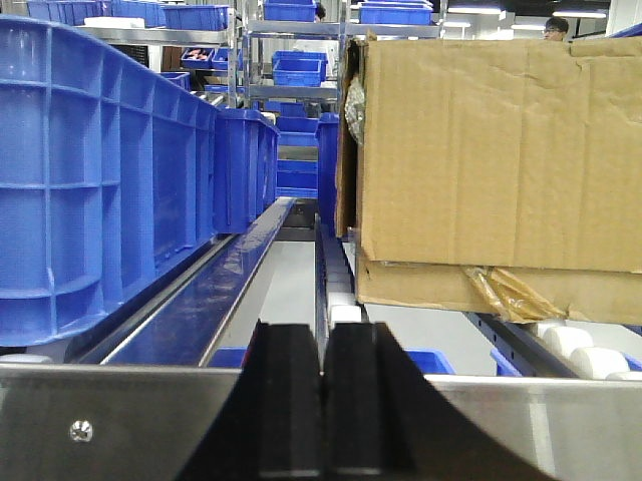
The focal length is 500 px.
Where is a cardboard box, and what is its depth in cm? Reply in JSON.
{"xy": [492, 161], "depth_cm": 33.7}
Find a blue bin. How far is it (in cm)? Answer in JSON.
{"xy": [91, 170], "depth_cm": 27.5}
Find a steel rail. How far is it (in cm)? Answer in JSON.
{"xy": [121, 422], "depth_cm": 17.8}
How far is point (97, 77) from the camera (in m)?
0.271
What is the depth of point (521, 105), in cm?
33.2
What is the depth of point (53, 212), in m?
0.253
